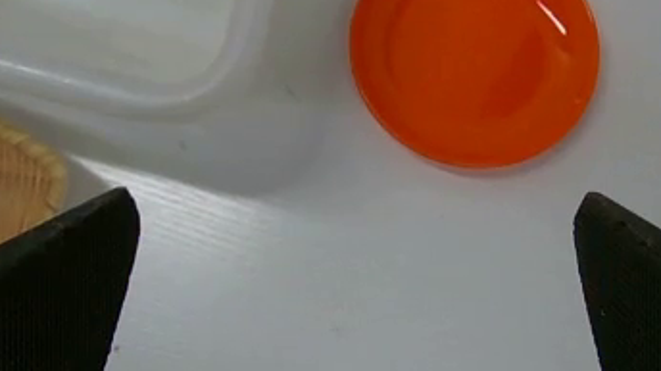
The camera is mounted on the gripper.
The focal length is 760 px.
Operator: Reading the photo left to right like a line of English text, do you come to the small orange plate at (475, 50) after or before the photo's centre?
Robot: after
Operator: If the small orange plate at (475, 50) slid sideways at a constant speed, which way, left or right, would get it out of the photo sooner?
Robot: right
